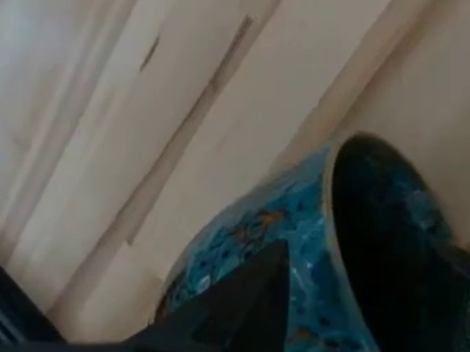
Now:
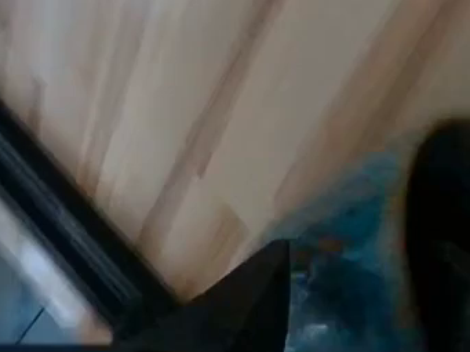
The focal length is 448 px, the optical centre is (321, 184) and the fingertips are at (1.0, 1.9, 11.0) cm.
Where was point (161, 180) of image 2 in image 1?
[88, 247]
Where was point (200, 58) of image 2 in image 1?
[142, 135]
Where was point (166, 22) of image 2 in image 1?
[114, 91]
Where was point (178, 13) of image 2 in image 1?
[127, 82]
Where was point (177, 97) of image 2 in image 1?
[114, 169]
